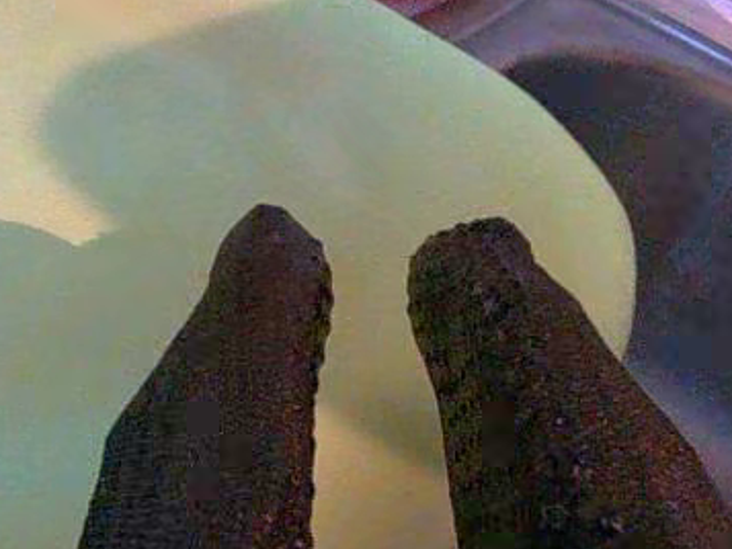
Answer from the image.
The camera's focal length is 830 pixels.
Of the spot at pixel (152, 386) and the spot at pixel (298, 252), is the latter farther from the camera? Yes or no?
yes
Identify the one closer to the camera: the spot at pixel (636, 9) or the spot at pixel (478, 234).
spot at pixel (478, 234)
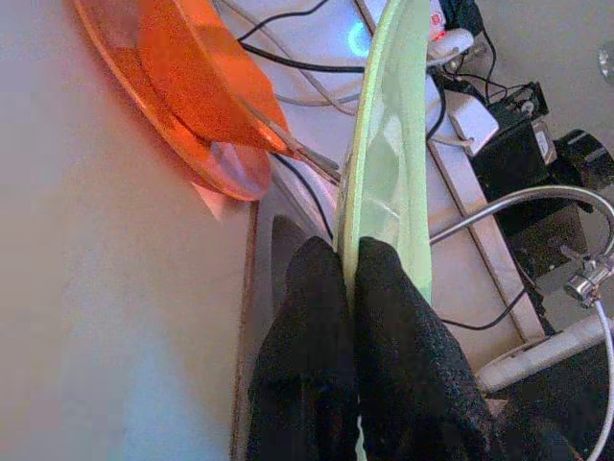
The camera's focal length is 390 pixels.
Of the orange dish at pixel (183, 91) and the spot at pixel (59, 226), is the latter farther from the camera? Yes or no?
no
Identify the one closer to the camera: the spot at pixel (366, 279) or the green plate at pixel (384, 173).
spot at pixel (366, 279)
